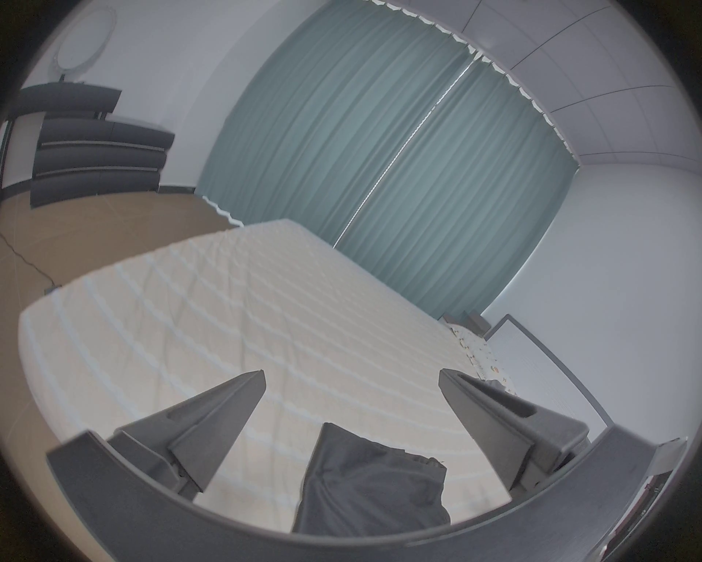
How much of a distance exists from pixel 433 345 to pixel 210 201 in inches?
91.67

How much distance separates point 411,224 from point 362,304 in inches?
41.34

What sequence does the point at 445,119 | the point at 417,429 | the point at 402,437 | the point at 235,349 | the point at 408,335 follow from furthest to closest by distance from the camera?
the point at 445,119 → the point at 408,335 → the point at 417,429 → the point at 402,437 → the point at 235,349

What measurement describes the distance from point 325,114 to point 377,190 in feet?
2.661

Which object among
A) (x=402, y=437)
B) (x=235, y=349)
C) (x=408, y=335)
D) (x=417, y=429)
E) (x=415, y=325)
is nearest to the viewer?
(x=235, y=349)

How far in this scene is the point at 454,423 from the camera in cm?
49.9

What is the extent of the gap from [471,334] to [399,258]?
0.912m

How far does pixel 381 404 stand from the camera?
1.399 feet

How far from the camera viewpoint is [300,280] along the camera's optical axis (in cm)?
69.5

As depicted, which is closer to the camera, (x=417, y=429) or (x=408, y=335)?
(x=417, y=429)

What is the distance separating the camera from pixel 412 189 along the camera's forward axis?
4.811ft

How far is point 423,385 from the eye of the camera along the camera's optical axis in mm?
603

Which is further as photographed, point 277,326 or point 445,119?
point 445,119

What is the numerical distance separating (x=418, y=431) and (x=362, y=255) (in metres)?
1.438

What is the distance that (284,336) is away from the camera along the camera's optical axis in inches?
16.81

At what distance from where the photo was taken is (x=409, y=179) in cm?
144.1

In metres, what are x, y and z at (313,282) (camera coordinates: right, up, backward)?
(-0.144, -0.005, -0.746)

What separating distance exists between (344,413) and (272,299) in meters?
0.345

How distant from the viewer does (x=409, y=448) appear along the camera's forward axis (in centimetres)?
34.5

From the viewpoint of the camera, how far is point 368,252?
5.526 feet

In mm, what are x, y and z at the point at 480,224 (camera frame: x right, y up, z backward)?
(1200, 525, -1494)

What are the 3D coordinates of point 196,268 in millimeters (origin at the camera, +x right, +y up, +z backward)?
(-379, 31, -388)

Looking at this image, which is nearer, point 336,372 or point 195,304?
point 195,304
